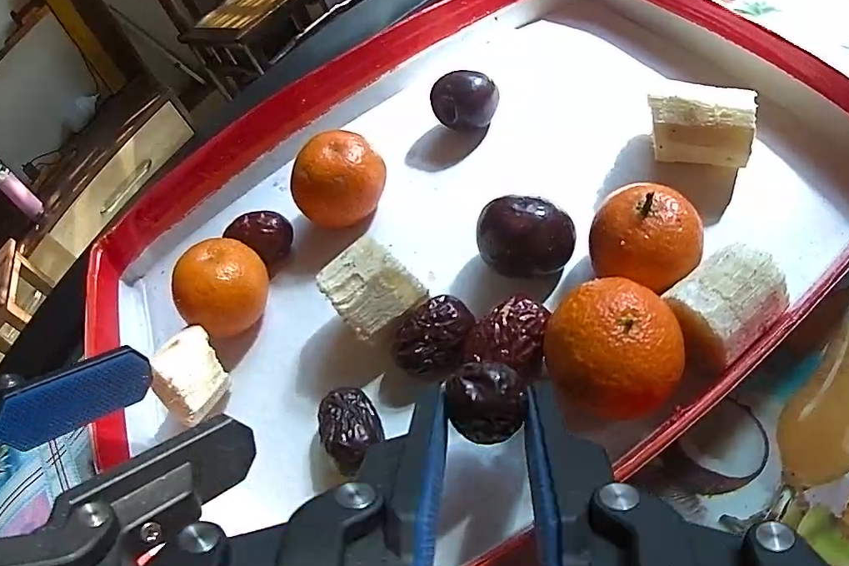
Question: Measured side to side, is the dark plum at 466,100 larger than 1.2 centimetres?
Answer: yes

Question: To grasp the dark wrinkled fruit at 485,393, what opening width is needed (cm)? Leave out the unit.
Answer: 1.7

